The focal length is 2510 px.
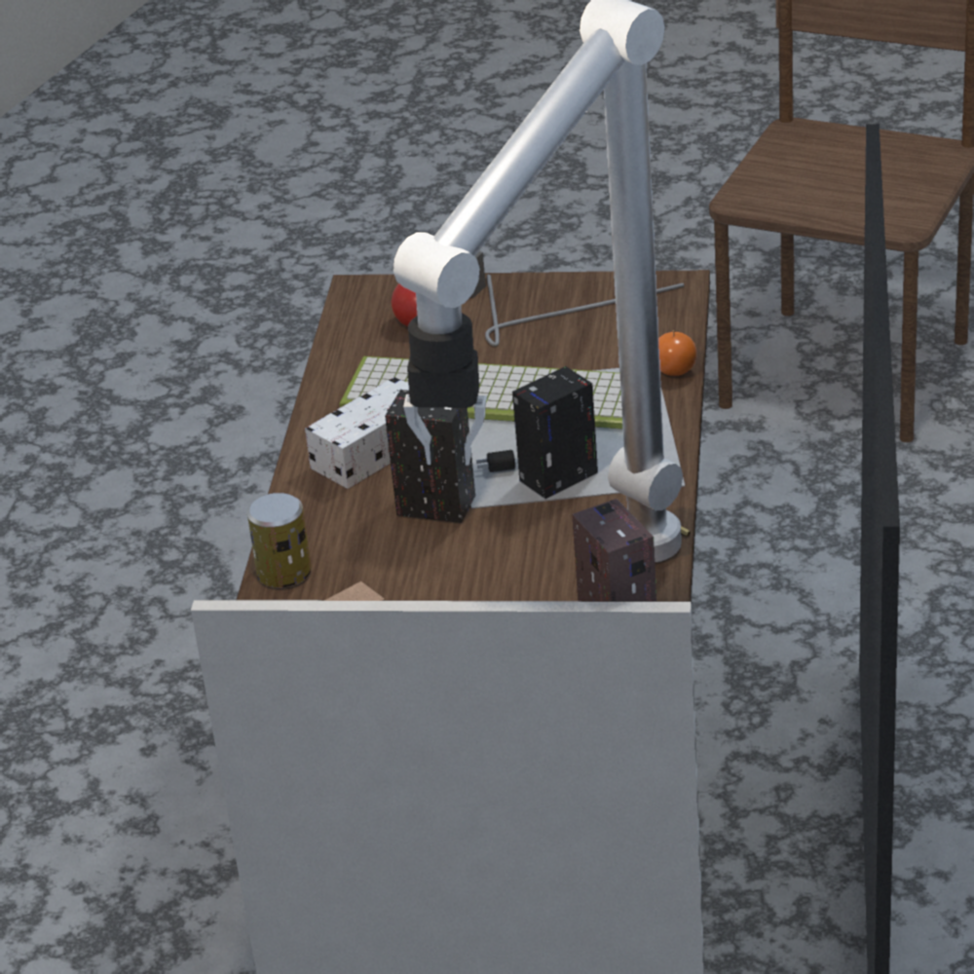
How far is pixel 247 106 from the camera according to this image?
6.401 metres

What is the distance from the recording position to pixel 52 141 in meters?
6.322

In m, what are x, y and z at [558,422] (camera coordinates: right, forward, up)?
(0.098, 3.427, 0.088)

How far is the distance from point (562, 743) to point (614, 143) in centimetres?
76.9

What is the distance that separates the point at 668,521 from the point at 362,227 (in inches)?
103.00

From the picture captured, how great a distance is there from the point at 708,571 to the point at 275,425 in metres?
1.032

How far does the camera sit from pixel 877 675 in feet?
10.617

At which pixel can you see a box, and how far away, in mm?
(613, 555), 3085 mm

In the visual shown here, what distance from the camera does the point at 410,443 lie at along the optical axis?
11.133 ft

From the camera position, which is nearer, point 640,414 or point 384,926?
point 640,414

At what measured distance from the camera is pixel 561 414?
342.4cm

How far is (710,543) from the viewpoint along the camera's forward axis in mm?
4731

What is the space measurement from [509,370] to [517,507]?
1.067 ft

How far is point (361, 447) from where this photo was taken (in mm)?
3527

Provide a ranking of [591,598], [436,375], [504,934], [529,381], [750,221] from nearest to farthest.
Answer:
[436,375]
[591,598]
[504,934]
[529,381]
[750,221]

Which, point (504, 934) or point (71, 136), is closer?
point (504, 934)

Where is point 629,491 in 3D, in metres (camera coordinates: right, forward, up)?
(0.187, 3.296, -0.006)

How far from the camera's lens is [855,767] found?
13.753 feet
